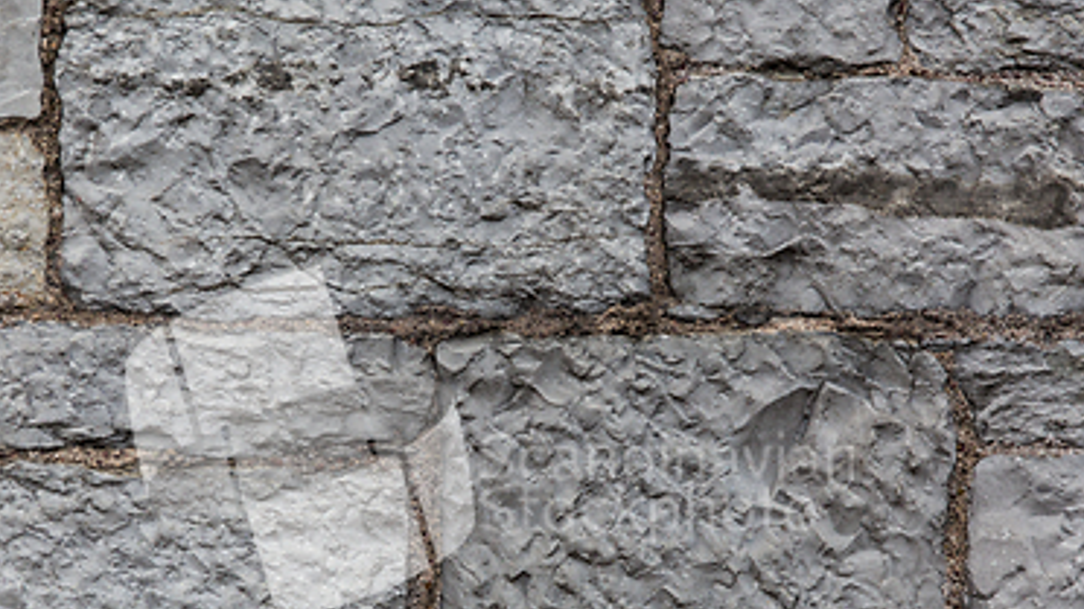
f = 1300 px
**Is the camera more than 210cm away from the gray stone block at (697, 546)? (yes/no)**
No

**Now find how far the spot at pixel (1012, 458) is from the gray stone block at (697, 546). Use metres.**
0.295m

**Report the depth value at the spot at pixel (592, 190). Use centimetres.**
114.3cm

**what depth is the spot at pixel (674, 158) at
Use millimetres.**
1150mm

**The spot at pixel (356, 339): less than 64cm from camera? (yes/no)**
No

